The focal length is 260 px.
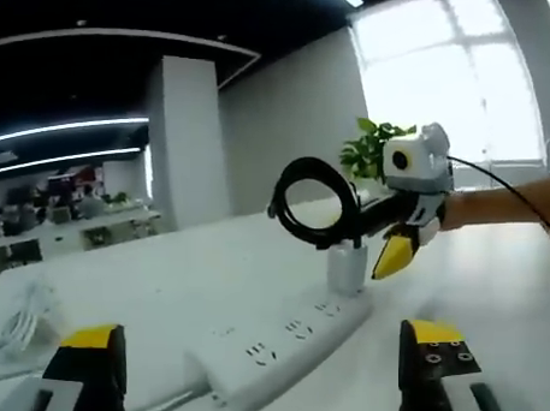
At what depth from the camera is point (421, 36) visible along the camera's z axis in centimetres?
168.5

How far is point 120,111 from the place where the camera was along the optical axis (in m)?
3.79

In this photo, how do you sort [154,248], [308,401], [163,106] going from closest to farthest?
[308,401]
[154,248]
[163,106]

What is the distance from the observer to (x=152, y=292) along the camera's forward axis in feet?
1.24

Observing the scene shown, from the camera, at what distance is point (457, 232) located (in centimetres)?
49.1

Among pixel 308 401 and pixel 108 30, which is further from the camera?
pixel 108 30

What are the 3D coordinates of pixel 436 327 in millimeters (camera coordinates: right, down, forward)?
(72, 53, 86)

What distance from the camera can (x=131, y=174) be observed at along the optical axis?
4.45 m

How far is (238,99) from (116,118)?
2343 millimetres

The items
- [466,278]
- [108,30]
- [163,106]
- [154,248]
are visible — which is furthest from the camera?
[163,106]

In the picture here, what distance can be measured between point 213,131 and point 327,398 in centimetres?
321.3

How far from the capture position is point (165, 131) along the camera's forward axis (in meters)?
2.65

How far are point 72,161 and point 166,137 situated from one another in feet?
8.85

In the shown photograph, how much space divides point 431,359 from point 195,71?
344.2 cm

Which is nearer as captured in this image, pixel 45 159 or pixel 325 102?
pixel 325 102

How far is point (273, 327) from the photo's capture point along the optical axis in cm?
21.1

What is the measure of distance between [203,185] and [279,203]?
112.72 inches

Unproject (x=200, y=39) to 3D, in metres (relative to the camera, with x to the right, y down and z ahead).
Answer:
(-0.818, -1.923, 2.382)

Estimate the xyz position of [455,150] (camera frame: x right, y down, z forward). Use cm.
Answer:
(156.9, -47.0, 176.2)

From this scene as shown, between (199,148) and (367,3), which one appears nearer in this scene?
(367,3)

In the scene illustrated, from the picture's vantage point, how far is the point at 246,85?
3.42m

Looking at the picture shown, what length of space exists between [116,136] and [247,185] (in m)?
3.04

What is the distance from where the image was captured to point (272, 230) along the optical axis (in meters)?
0.81
